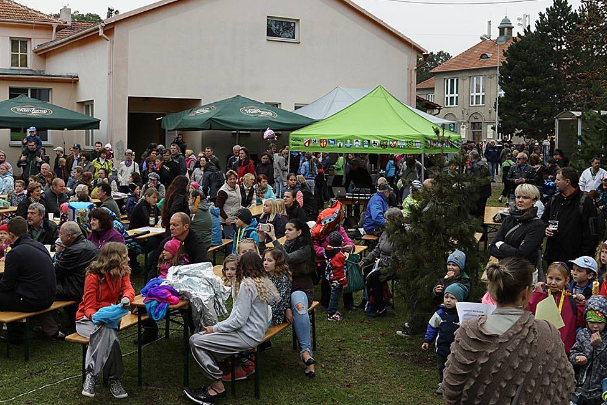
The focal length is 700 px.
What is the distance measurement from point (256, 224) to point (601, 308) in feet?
19.2

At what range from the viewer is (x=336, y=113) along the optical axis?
53.0ft

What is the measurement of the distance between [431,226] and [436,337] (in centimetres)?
118

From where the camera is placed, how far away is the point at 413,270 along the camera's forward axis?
761 cm

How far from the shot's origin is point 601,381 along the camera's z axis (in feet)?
15.0

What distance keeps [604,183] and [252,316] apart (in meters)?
8.72

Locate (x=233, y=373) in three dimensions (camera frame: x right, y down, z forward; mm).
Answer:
(-649, 1570, 6413)

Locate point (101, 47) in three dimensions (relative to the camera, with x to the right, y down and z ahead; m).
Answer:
(-6.82, -5.25, 23.24)

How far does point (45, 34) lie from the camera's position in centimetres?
2888

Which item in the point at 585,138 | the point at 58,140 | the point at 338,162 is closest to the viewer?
the point at 585,138

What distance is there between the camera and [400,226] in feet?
25.3

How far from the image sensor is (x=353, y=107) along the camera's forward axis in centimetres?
1581

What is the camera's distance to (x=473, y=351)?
10.1ft

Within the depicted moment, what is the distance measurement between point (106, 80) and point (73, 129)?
3212 mm

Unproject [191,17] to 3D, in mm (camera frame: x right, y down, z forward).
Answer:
(-3851, -6337, 23703)

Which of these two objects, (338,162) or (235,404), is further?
(338,162)

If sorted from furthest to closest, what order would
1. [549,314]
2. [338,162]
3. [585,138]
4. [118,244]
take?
[338,162] > [585,138] > [118,244] > [549,314]

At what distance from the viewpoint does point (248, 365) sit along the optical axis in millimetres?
6874

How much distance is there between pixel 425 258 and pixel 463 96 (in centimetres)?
6138

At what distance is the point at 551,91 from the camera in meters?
51.8

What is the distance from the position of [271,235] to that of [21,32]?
23.7m

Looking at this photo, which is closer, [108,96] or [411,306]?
[411,306]
